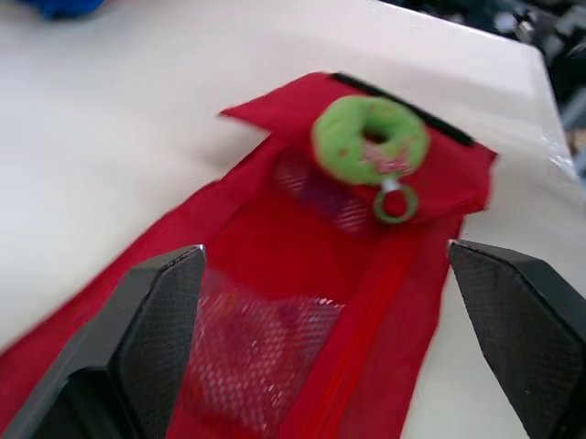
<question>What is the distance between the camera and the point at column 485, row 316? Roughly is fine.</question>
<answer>84 millimetres.</answer>
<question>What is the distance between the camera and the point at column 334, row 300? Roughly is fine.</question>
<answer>209 millimetres.</answer>
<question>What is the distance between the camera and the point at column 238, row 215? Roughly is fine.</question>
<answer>235 millimetres.</answer>
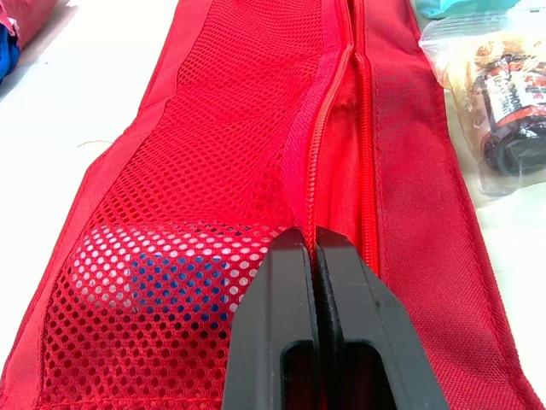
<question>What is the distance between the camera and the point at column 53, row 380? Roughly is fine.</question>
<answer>101 millimetres.</answer>
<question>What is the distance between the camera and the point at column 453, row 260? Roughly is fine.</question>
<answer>109 millimetres.</answer>
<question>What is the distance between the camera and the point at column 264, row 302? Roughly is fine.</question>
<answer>64 millimetres.</answer>
